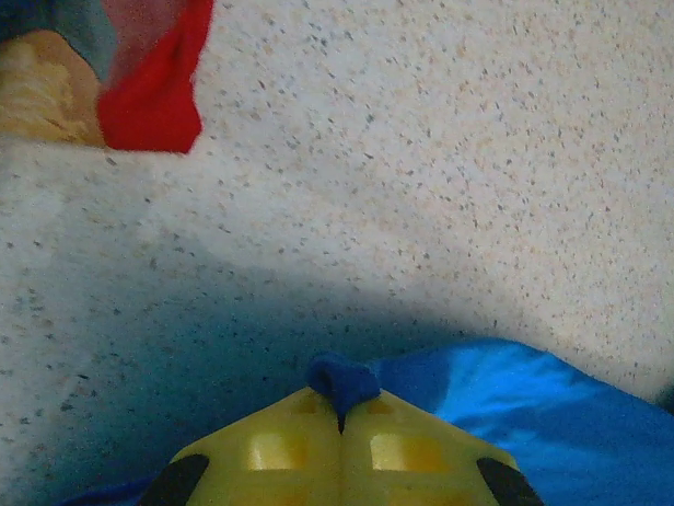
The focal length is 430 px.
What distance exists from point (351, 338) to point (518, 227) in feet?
0.395

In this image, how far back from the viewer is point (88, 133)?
128 mm

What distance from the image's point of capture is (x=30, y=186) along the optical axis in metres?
0.135

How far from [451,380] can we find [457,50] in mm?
165

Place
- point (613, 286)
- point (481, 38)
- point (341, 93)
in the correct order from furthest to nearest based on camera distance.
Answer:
point (613, 286) > point (481, 38) > point (341, 93)

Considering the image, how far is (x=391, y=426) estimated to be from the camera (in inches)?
2.82

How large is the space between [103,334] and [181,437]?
5.2cm

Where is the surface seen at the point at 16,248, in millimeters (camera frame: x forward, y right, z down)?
(136, -103, -2)

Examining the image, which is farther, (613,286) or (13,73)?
(613,286)

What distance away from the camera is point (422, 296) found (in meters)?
0.218

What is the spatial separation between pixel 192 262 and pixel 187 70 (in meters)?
0.068

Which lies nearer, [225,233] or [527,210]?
[225,233]

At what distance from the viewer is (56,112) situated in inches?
4.81

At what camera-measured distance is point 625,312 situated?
31.2 centimetres

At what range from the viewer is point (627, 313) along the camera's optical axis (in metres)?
0.313

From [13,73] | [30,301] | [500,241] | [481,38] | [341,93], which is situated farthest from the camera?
[500,241]

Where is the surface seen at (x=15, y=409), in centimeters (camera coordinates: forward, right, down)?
(14.1, -10.8, 5.2)

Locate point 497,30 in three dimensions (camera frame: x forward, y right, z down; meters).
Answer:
(0.219, 0.083, -0.115)

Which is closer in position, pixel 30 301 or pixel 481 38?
pixel 30 301

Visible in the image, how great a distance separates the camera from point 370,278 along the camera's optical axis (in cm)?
20.2

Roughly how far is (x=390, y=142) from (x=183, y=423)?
5.87 inches

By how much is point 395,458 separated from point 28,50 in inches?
5.38

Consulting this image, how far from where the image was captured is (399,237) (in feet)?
0.677
